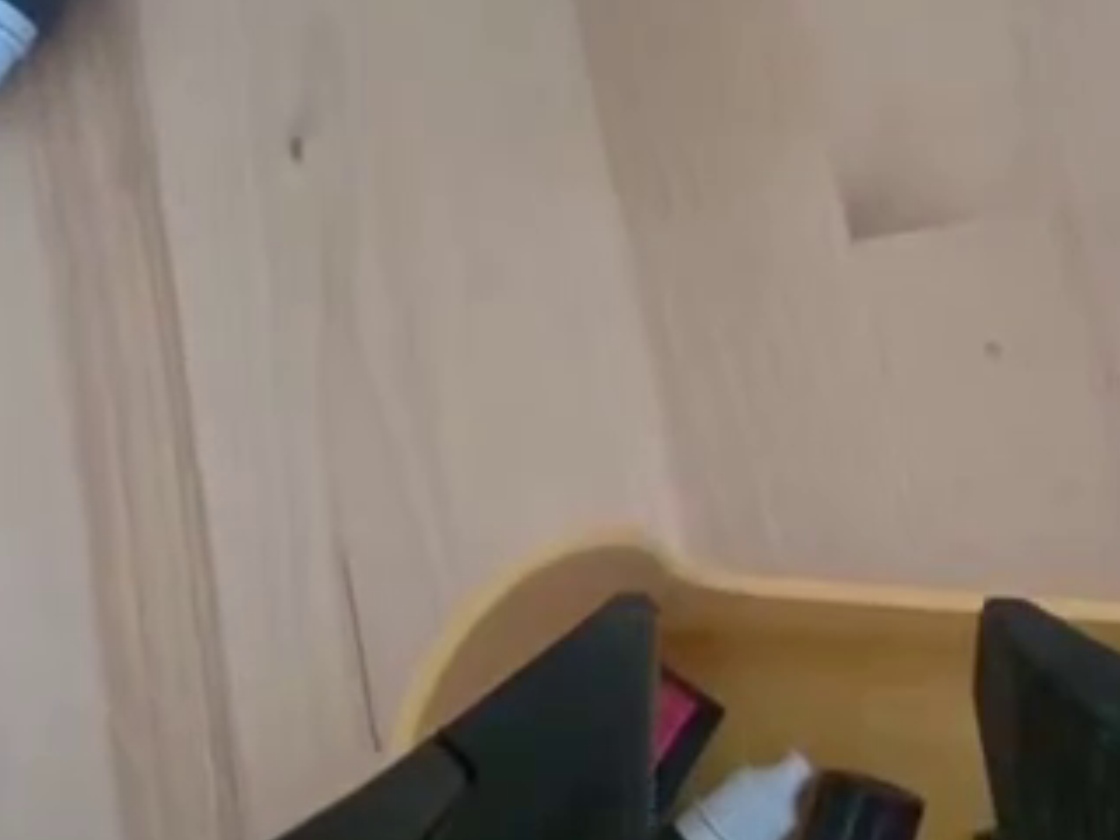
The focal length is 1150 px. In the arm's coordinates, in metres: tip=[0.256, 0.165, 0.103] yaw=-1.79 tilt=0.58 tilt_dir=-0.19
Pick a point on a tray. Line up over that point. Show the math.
Tray: at (789, 614)
Spot straight below the gripper: (768, 709)
Error right in the image: about 0.002 m
Error up in the image: about 0.015 m
Image right, in the arm's axes = (cos(yaw), sin(yaw)) = (cos(-1.79), sin(-1.79)) = (-0.217, -0.976)
Image up, in the arm's axes = (-sin(yaw), cos(yaw)) = (0.976, -0.217)
Move = error right * image right + error up * image up = 0.002 * (-0.217, -0.976) + 0.015 * (0.976, -0.217) = (0.014, -0.005) m
Target = tip + move = (0.256, 0.165) + (0.014, -0.005) = (0.270, 0.160) m
Distance to move = sqrt(0.014^2 + (-0.005)^2) = 0.015 m
Already lined up (within 0.02 m)? 0.015 < 0.02, so yes
